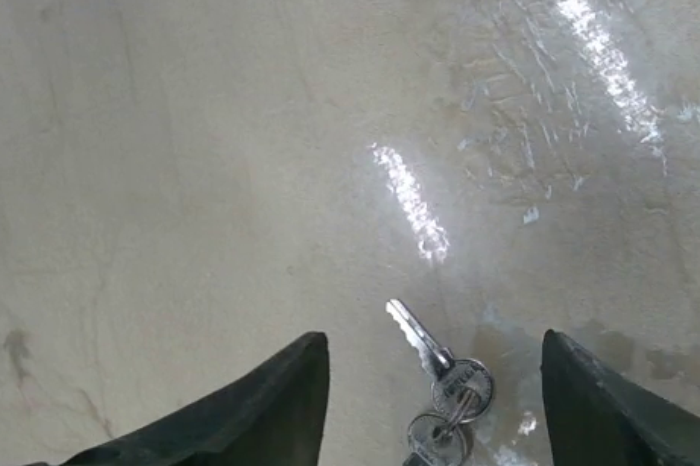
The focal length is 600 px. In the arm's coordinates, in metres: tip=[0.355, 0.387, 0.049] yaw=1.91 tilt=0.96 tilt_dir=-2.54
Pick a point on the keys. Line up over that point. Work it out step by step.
Keys: at (442, 409)
Where the gripper would land: (473, 336)
Offset right in the image ≈ -0.010 m
Offset up in the image ≈ -0.023 m
Image right, in the arm's axes = (cos(yaw), sin(yaw)) = (cos(1.91), sin(1.91)) = (-0.333, 0.943)
Image up, in the arm's axes = (-sin(yaw), cos(yaw)) = (-0.943, -0.333)
Move = offset right × image right + offset up × image up = -0.010 × (-0.333, 0.943) + (-0.023) × (-0.943, -0.333) = (0.025, -0.002) m
Target = tip + move = (0.355, 0.387) + (0.025, -0.002) = (0.380, 0.385) m
Distance to move = √(0.025² + (-0.002)²) = 0.025 m
Lined up before the move (within 0.02 m)? 0.025 ≥ 0.02, so no
